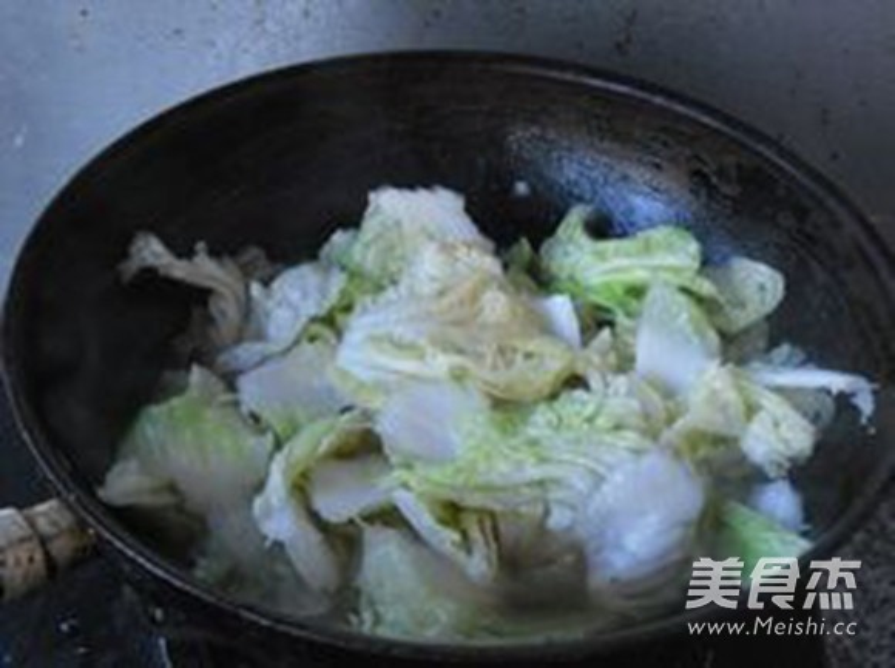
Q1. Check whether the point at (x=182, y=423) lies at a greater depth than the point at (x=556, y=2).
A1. no

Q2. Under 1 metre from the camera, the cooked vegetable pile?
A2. yes

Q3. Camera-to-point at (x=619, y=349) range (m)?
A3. 0.740

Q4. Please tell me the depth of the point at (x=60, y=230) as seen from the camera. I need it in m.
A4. 0.720

